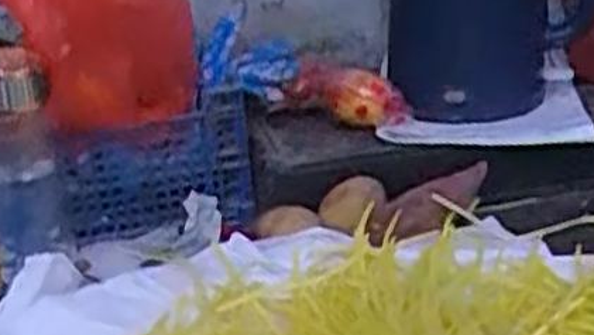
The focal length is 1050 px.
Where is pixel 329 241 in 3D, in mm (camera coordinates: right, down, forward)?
(26, 58, 821)

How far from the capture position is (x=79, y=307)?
753 mm

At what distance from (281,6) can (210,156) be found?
0.28m

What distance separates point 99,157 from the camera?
2.869 ft

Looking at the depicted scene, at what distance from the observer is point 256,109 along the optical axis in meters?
0.97

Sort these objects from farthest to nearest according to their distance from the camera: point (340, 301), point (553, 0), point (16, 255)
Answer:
point (553, 0), point (16, 255), point (340, 301)

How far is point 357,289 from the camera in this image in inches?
29.71

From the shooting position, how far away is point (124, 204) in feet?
2.86

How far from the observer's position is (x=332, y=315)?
726 mm

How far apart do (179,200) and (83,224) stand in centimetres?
7.9

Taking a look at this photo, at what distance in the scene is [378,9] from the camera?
4.194 feet

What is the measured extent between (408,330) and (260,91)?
37.3 cm

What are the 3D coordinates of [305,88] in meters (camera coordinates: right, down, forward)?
(0.008, -0.074, 0.976)

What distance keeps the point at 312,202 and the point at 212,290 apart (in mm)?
165

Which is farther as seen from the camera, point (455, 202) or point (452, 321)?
point (455, 202)

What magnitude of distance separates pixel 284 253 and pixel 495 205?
0.21 meters

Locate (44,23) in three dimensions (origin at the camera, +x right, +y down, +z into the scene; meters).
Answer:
(-0.191, -0.109, 0.804)

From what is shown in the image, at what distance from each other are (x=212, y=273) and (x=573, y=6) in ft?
2.18

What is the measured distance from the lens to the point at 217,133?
2.951ft

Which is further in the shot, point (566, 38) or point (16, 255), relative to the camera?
point (566, 38)

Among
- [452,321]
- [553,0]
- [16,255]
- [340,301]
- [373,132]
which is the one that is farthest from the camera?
[553,0]

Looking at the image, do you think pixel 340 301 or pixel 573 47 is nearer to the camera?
pixel 340 301

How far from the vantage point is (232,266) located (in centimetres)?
79.4
